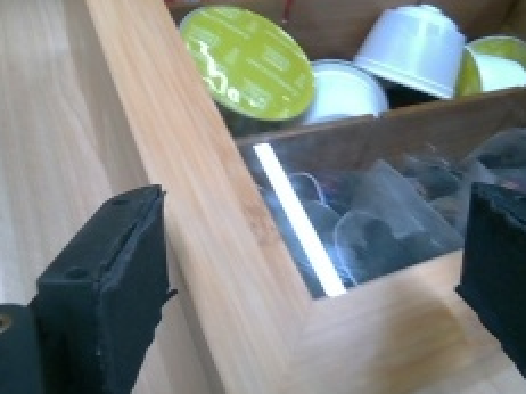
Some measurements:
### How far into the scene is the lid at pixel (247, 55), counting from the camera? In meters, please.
Roughly 0.176 m

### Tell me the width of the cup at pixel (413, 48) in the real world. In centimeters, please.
Roughly 3.8 cm

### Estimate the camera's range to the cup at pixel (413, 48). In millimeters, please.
Roughly 202 mm

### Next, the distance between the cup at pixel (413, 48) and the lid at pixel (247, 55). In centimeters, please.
Roughly 7.2 cm

